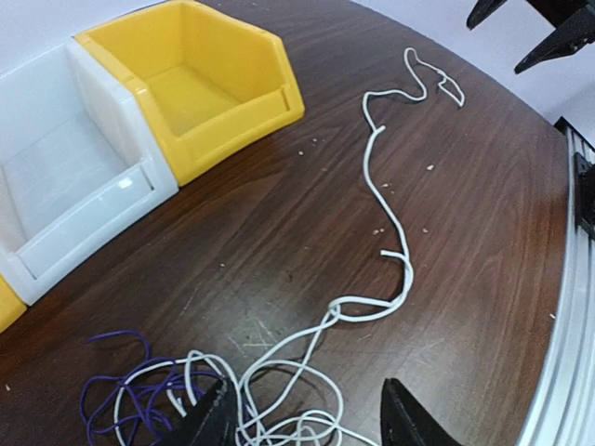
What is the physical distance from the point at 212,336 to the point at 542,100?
676 millimetres

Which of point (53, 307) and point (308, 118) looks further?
point (308, 118)

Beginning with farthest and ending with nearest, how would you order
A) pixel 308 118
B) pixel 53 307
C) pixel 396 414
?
1. pixel 308 118
2. pixel 53 307
3. pixel 396 414

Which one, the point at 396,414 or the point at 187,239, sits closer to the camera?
the point at 396,414

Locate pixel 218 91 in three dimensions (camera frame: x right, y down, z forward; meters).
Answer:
(-0.084, -0.137, 0.276)

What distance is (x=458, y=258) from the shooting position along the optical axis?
9.02 inches

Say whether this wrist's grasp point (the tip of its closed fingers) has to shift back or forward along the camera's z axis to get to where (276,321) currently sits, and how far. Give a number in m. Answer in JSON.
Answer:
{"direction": "forward", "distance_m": 0.087}

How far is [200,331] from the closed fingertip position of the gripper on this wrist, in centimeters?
9.8

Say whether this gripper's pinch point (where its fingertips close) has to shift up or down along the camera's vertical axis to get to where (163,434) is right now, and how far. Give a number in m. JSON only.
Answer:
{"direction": "down", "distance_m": 0.057}

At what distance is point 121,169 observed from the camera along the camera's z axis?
21.2cm

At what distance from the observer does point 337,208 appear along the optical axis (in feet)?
0.76

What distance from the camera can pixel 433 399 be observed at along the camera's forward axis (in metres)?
0.17

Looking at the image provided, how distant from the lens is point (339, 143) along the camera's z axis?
27.0 cm

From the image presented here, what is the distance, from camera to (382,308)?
0.645ft

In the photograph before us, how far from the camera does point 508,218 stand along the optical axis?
0.27 m

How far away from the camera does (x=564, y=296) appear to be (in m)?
0.23

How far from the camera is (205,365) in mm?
159

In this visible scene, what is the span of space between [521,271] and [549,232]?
8.9 cm

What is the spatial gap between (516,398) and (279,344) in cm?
18.2

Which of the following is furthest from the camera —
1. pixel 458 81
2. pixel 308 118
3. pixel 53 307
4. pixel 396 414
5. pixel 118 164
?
pixel 458 81

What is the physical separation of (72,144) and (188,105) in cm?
11.4

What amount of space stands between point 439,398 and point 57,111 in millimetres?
386

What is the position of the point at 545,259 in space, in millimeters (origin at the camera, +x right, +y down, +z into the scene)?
(240, 27, 250)

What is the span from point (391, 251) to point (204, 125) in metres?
0.16

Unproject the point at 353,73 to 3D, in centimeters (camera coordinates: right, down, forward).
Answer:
(5.8, -19.2, 34.4)

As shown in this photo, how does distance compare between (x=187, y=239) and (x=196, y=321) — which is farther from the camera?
(x=187, y=239)

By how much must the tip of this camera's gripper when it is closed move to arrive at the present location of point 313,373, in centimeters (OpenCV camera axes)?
(0.4, 2.8, 7.5)
